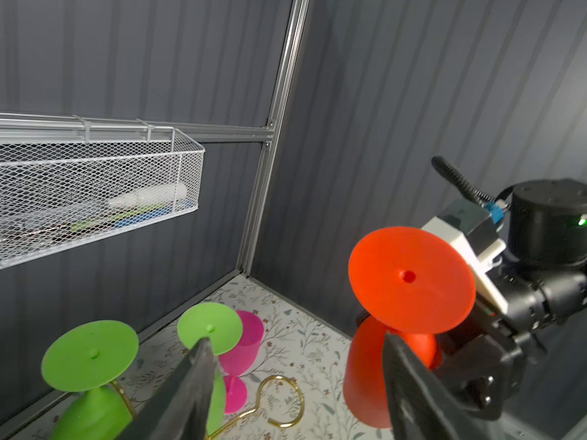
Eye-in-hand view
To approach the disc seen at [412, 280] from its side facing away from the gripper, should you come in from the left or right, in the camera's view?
Right
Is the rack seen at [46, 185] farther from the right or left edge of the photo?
Right
